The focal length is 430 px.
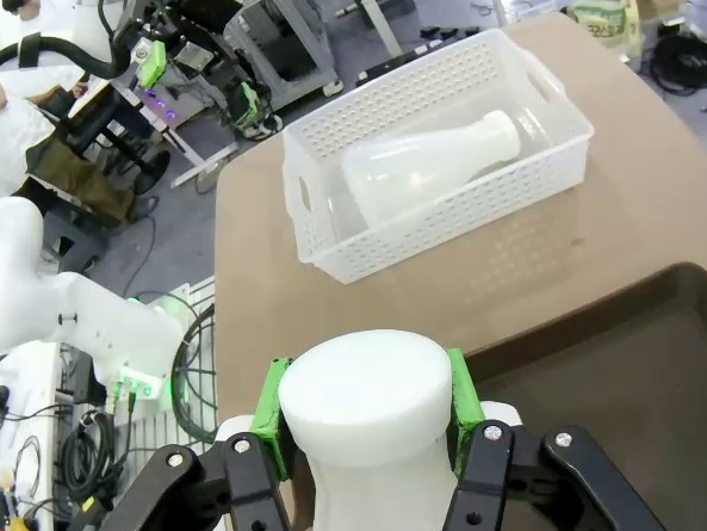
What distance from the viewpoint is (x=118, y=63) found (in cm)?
38.3

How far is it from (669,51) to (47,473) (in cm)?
248.2

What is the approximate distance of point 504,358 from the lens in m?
0.321

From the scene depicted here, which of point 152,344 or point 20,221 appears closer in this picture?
point 20,221

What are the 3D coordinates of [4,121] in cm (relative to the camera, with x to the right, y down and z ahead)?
(-201.0, -85.3, 180.3)

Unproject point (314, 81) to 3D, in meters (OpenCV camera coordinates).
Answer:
(-0.230, -1.064, 2.350)

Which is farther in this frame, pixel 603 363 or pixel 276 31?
pixel 276 31

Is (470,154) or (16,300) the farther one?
(16,300)

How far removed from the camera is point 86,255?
2.498 meters

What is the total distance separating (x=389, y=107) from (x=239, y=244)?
10.24 inches

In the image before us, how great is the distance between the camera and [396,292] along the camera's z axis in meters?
0.417

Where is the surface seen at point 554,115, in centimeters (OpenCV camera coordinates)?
(20.0, -15.2, 38.2)

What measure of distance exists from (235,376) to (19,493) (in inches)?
30.70

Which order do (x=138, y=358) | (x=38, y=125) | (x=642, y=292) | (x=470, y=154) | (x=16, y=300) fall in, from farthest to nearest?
1. (x=38, y=125)
2. (x=138, y=358)
3. (x=16, y=300)
4. (x=470, y=154)
5. (x=642, y=292)

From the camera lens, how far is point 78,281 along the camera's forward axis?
1.856ft

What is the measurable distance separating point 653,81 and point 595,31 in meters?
0.321

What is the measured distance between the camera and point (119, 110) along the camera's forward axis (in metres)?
2.370

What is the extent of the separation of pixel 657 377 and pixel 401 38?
8.018ft

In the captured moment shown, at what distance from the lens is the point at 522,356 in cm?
31.9

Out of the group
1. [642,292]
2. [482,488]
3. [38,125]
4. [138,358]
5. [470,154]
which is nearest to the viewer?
[482,488]

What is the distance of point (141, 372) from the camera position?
654 millimetres

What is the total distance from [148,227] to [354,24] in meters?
1.919

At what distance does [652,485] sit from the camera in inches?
9.12
